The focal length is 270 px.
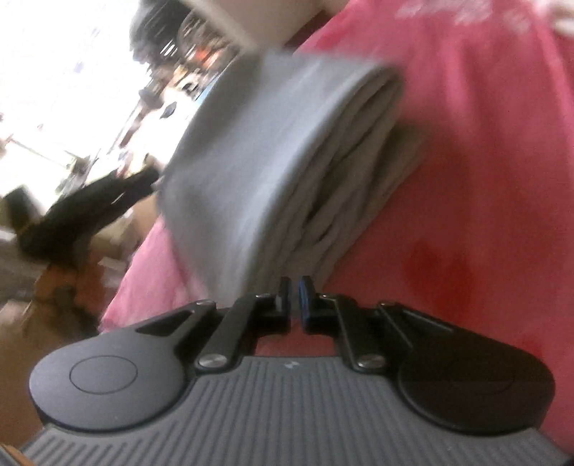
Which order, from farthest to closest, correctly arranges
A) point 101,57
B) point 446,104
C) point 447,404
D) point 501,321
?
point 101,57 > point 446,104 > point 501,321 > point 447,404

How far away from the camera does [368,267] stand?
21.1 centimetres

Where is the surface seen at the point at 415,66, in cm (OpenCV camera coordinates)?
(13.2, -16.7, 23.0)

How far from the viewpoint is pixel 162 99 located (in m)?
1.520

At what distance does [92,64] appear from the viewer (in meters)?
1.681

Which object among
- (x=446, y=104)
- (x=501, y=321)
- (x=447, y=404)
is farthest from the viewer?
(x=446, y=104)

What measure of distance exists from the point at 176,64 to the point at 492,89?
170.2cm

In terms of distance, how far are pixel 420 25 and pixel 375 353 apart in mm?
355

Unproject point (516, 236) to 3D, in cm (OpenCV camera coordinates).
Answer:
(16.6, 0.9, 14.9)

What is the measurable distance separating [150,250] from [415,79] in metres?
0.460

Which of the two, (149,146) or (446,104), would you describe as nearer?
(446,104)

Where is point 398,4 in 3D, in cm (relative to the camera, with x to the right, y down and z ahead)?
(15.0, -30.9, 26.5)

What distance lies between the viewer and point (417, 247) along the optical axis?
193 mm

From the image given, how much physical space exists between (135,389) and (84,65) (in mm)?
2924

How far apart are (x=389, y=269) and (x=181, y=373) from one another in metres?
0.182

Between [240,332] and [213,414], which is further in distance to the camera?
[240,332]

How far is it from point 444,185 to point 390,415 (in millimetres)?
195

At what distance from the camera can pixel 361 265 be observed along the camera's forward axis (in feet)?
0.706

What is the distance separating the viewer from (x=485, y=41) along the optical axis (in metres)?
0.184

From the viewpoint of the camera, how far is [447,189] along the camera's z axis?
0.188 meters

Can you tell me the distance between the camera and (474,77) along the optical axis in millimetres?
189

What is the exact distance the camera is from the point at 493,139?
0.565 ft

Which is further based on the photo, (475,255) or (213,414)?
(475,255)
